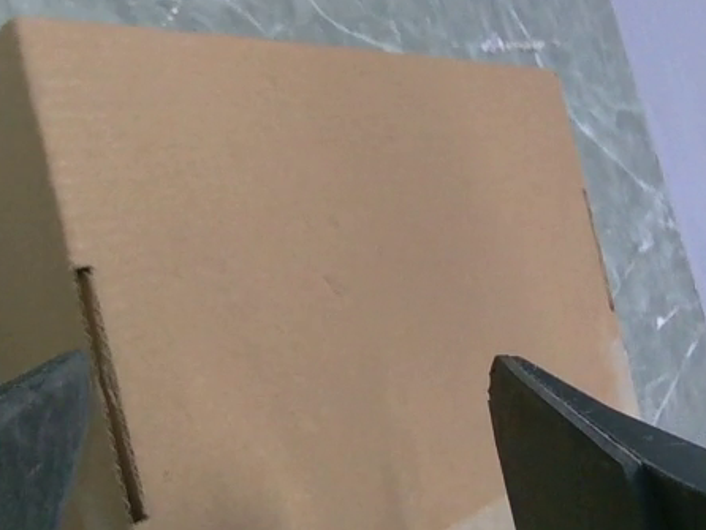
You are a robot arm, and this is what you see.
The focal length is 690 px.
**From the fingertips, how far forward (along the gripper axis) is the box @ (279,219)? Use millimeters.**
Approx. 57 mm

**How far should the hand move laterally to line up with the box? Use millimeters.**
Left by 5 mm

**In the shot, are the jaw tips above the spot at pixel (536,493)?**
Yes

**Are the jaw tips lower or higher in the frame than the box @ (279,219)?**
Lower

